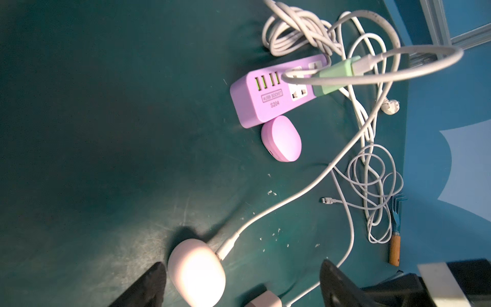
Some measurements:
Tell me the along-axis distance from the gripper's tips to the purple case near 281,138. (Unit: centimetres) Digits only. 13.3
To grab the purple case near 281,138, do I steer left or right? right
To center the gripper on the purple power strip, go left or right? right
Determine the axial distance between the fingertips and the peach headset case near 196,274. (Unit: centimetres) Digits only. 2.9
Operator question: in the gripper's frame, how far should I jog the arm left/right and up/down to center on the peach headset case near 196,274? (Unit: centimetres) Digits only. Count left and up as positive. 3.8, -5.2
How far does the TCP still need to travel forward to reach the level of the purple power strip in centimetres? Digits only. 12.5
